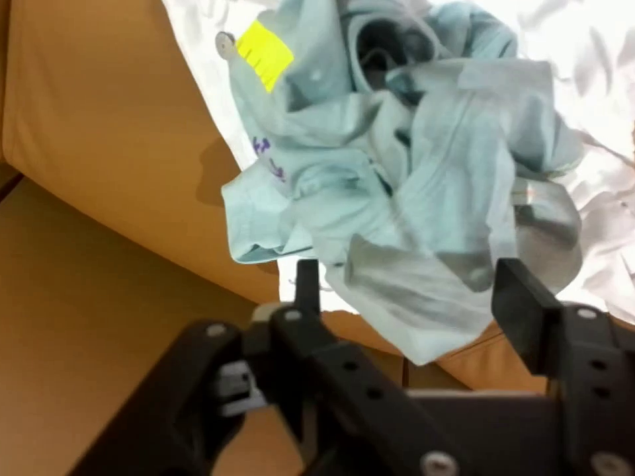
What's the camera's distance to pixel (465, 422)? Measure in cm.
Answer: Its depth is about 8.9 cm.
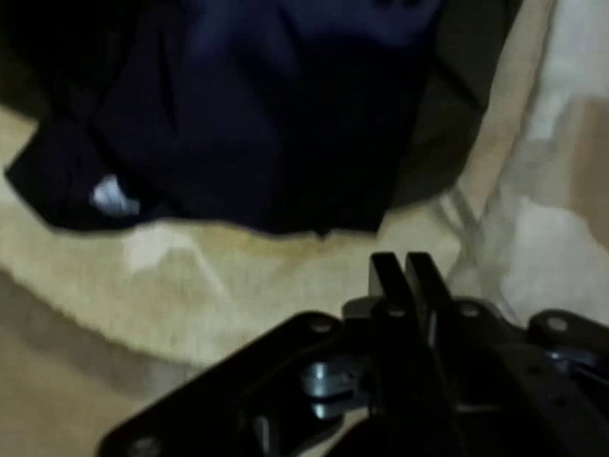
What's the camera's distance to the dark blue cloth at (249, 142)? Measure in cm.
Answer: Its depth is about 26.5 cm.
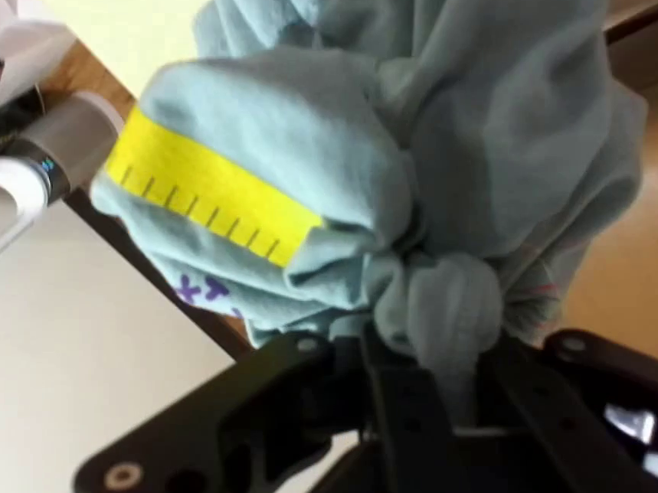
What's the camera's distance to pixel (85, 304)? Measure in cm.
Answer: Its depth is about 187.2 cm.
